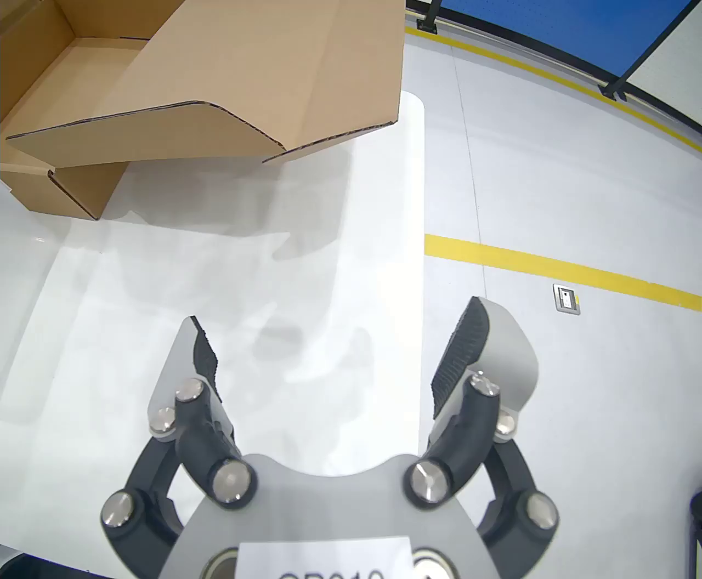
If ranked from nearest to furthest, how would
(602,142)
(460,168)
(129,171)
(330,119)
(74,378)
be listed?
(330,119), (74,378), (129,171), (460,168), (602,142)

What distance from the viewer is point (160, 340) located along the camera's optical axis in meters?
0.231

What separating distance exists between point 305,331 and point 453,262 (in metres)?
0.912

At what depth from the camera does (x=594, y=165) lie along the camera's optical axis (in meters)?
1.223

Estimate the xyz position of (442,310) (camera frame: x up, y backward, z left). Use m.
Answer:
(-0.059, -0.958, -0.362)

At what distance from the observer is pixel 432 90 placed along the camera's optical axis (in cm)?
115.0

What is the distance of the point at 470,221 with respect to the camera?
3.364ft

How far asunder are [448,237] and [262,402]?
98.1cm

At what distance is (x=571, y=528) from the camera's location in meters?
0.800

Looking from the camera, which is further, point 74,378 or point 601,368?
point 601,368

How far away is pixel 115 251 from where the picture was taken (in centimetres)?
25.3

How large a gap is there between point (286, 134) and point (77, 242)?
241 millimetres

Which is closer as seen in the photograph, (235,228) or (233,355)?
(233,355)

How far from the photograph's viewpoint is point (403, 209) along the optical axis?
296 millimetres

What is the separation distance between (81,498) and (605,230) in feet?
5.727

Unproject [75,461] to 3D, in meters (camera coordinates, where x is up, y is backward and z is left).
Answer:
(-0.126, -0.194, 0.204)

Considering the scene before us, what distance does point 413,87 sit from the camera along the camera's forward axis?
44.96 inches

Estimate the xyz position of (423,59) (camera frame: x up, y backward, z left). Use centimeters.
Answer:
(115.5, -120.2, -40.1)

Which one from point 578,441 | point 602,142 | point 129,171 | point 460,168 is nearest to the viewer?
point 129,171

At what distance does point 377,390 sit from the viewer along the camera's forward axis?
229mm

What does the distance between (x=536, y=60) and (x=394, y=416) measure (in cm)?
212.0

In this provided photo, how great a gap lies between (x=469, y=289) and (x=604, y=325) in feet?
1.973

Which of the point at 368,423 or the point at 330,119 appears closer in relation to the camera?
the point at 330,119
